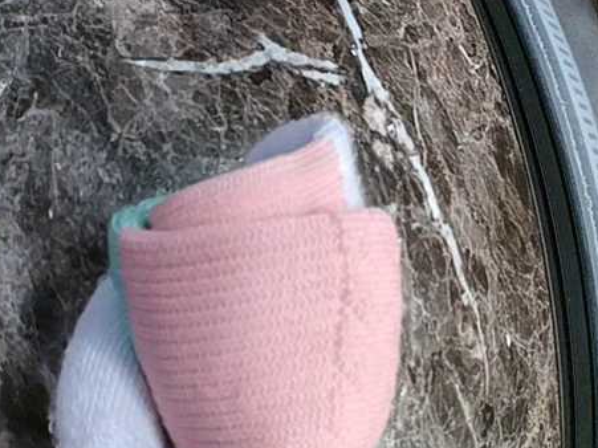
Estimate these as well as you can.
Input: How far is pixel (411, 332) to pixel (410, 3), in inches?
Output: Around 6 inches, point to point.
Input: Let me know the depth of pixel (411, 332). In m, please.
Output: Approximately 0.14 metres.
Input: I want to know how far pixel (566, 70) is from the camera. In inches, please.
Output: I'd estimate 11 inches.
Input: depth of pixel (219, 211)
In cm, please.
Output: About 7 centimetres from the camera.
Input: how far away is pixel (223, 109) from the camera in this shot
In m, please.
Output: The depth is 0.12 metres.
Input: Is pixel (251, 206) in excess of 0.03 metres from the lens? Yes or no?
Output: yes
